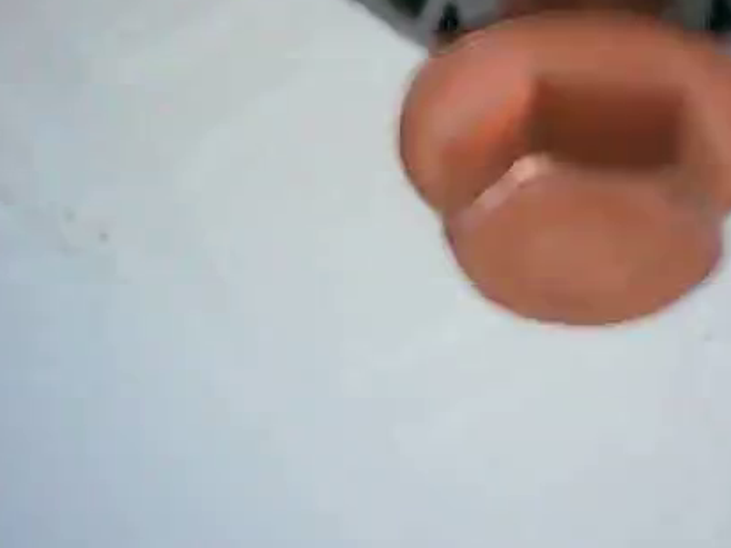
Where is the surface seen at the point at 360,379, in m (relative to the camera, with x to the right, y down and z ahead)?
(-0.002, 0.032, 0.246)

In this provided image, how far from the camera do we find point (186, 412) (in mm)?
227

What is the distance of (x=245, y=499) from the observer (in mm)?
223

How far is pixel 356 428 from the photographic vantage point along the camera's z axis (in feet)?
0.784

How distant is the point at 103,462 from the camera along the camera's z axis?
0.708 ft

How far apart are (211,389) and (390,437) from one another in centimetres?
5.4

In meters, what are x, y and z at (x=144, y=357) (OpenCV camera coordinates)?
(-0.063, 0.024, 0.229)

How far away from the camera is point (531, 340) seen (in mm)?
268

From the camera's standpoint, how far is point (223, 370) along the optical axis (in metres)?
0.235

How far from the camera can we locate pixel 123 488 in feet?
0.704

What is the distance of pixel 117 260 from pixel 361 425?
0.087 meters

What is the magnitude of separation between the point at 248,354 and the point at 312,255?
39mm

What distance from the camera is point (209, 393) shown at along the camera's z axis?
0.231 metres

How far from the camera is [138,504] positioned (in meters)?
0.214

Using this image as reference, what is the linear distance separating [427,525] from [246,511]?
0.169ft

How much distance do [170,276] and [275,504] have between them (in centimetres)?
7.2

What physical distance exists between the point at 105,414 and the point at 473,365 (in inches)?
4.40

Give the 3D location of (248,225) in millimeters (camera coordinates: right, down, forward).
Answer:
(-37, -16, 255)
